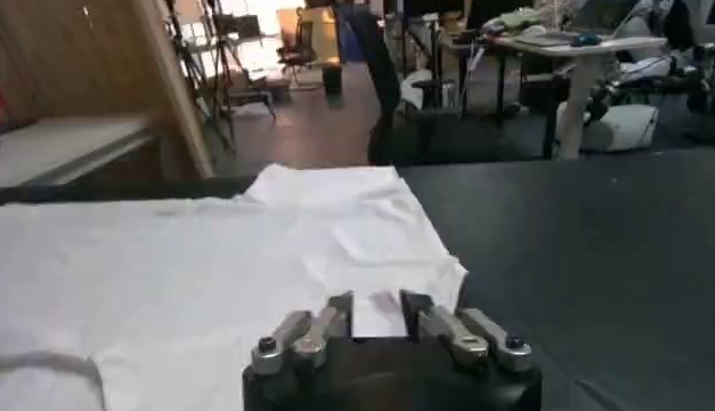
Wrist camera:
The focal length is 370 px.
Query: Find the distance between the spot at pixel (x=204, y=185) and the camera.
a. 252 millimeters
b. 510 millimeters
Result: b
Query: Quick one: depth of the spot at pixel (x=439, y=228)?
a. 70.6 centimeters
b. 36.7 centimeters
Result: b
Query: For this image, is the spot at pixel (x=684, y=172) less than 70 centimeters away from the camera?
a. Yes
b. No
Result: a
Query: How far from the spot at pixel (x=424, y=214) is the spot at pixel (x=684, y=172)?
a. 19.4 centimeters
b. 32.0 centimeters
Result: b
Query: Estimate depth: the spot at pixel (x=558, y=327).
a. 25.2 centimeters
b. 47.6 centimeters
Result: a
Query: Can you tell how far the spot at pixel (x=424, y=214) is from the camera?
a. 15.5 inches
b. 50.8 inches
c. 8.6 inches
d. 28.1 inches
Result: a
